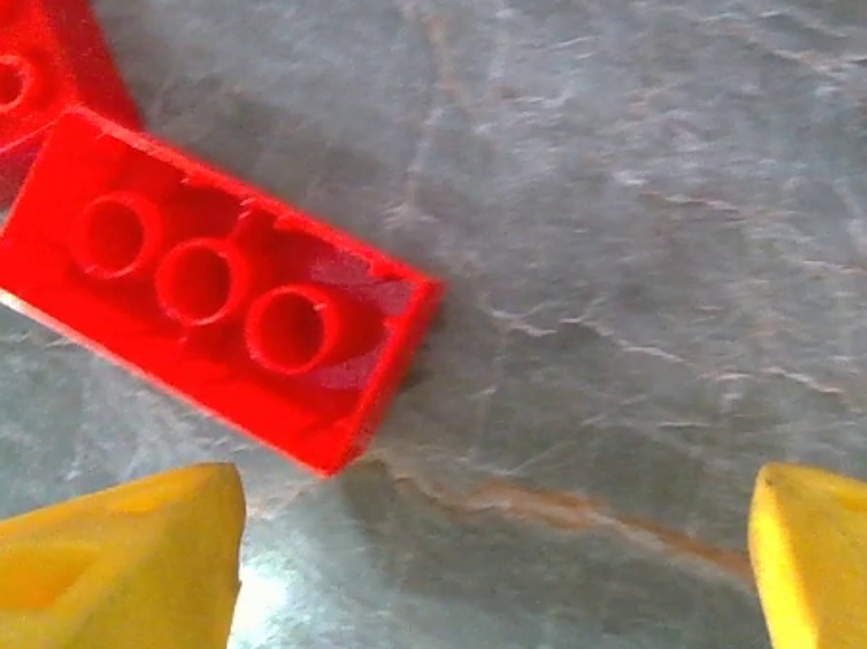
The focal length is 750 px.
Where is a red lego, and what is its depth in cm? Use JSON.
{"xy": [233, 300], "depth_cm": 11.0}
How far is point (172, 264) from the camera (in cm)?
11.3
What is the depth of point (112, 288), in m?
0.115
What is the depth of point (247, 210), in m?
0.114
